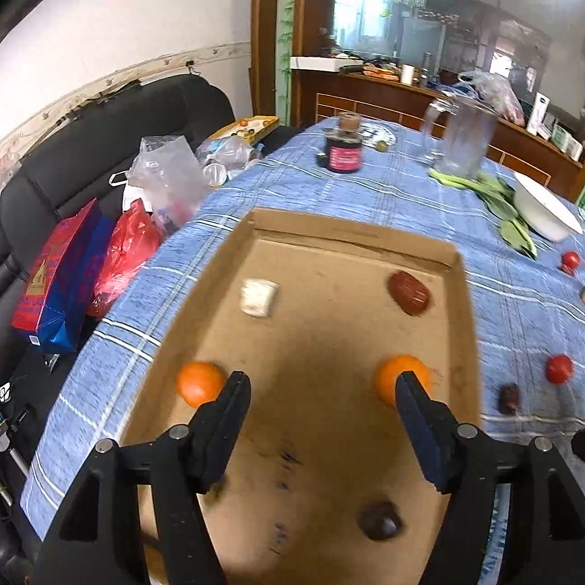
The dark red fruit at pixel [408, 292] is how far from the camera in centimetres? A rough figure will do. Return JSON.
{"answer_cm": 22}
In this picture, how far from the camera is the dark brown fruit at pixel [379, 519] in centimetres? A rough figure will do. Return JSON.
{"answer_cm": 12}
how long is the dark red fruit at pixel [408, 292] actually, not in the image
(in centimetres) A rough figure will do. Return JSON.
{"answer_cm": 4}
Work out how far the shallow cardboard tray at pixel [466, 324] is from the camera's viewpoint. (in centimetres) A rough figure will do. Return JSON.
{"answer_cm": 19}
